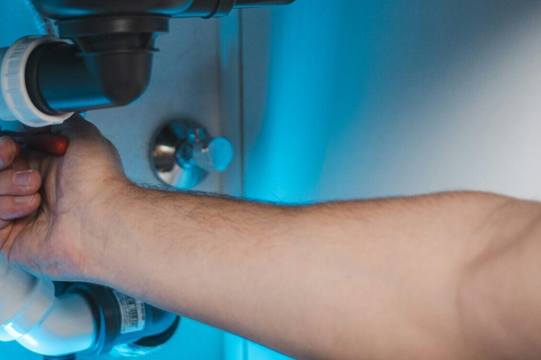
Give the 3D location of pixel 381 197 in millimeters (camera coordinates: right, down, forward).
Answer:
(87, 14, 745)

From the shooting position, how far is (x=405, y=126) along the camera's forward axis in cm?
87

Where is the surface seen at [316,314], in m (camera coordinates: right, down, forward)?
(0.03, 0.09, 0.66)

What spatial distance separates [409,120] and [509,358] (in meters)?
0.32

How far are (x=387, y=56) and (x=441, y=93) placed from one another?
91 mm

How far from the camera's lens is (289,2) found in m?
0.85

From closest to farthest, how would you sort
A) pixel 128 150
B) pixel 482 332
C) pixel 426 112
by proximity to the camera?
pixel 482 332
pixel 426 112
pixel 128 150

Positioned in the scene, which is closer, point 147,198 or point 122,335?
point 147,198

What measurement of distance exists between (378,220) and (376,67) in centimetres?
26

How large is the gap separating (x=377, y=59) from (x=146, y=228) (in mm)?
298

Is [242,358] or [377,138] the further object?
[242,358]

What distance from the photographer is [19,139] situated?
2.69 feet

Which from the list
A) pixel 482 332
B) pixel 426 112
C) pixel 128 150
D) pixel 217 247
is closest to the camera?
pixel 482 332

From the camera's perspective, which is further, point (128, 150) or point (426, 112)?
point (128, 150)

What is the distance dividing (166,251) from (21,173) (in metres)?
0.16

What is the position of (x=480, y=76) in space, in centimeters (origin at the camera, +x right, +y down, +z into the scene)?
(17, -8, 77)

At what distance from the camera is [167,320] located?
3.35 feet

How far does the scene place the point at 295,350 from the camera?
674mm

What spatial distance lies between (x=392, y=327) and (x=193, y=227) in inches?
7.0

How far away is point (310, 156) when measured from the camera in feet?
3.39

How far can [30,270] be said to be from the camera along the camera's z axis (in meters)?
0.82

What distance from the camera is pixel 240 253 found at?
69 centimetres

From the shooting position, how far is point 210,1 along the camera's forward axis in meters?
0.76
